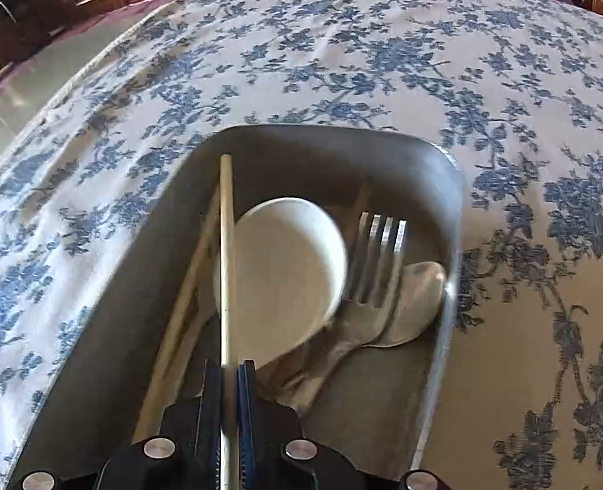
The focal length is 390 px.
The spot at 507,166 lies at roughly 21 centimeters from the camera.
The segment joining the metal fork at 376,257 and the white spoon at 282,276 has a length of 5 centimeters.
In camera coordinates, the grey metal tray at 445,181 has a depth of 15 centimeters.
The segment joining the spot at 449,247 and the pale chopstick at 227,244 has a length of 10 centimeters.
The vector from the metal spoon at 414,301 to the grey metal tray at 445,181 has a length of 5 centimeters.
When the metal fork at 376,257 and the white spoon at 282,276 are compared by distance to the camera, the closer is the white spoon.
